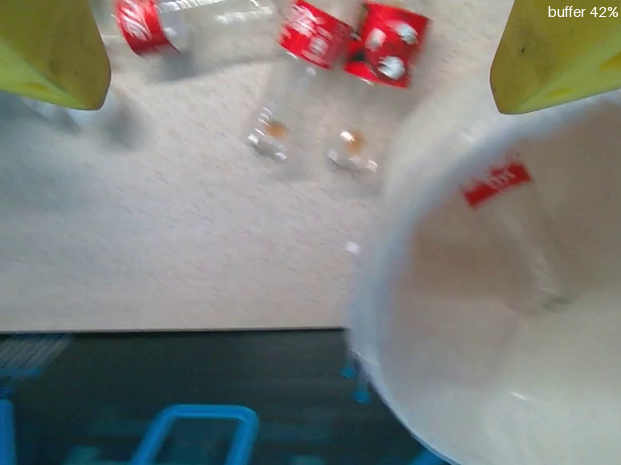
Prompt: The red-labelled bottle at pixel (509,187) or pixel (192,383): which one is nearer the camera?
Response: The red-labelled bottle at pixel (509,187).

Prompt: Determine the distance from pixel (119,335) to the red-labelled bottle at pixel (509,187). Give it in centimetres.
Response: 63.0 cm.

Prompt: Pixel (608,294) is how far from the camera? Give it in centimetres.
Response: 34.6 cm.

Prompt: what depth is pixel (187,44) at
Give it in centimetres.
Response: 44.9 cm.

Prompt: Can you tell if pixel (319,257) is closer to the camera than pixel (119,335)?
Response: Yes.

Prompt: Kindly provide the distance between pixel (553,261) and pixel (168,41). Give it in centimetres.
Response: 44.1 cm.

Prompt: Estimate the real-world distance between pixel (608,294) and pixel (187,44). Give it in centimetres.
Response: 49.8 cm.

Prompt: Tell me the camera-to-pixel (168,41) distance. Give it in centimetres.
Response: 40.0 cm.

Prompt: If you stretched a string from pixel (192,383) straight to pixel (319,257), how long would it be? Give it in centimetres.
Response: 25.0 cm.

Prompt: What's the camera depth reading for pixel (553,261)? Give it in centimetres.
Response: 37.7 cm.

